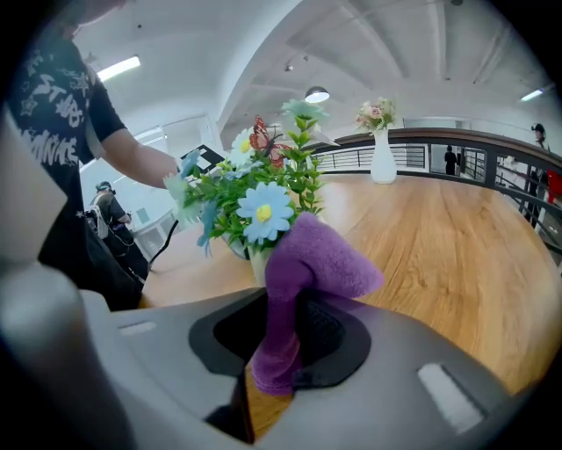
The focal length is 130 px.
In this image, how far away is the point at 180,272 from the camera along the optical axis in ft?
0.79

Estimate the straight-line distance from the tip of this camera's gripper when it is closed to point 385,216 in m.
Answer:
0.27

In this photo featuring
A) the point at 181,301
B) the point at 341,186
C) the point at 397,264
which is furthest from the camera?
the point at 341,186

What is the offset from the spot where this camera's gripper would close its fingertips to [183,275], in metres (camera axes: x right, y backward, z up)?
(-0.199, -0.121, -0.057)

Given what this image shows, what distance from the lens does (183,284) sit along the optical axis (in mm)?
204

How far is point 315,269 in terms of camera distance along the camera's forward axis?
96mm

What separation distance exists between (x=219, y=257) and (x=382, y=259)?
0.969 feet

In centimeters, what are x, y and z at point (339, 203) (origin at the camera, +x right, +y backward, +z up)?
(16.2, -36.4, 5.5)

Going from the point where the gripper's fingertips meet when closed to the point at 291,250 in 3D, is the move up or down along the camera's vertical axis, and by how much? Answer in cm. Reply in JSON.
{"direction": "up", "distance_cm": 3.2}

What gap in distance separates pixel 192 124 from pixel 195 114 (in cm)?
27.8

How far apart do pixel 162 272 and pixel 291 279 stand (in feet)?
1.14

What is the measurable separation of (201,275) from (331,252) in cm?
24.1

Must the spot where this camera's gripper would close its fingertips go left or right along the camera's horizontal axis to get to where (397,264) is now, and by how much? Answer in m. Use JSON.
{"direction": "right", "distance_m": 0.158}

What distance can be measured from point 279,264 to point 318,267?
2.9cm

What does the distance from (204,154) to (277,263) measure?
0.20 metres

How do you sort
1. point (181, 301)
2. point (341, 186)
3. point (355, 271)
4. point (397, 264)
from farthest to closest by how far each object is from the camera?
point (341, 186) → point (181, 301) → point (397, 264) → point (355, 271)

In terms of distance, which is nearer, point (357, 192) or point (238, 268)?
point (238, 268)

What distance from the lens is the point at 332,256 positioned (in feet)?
0.31

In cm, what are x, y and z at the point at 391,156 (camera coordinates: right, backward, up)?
(40.0, -38.1, 24.3)

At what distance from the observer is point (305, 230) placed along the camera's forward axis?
10.1cm

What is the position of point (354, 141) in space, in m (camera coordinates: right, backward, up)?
(0.423, -0.662, 0.478)

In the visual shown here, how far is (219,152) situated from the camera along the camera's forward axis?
195 mm

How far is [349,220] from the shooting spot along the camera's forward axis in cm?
27.0

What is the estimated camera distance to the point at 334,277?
0.09 m

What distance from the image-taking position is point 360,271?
0.09 meters

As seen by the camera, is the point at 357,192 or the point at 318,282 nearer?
the point at 318,282

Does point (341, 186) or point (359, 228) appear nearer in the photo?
point (359, 228)
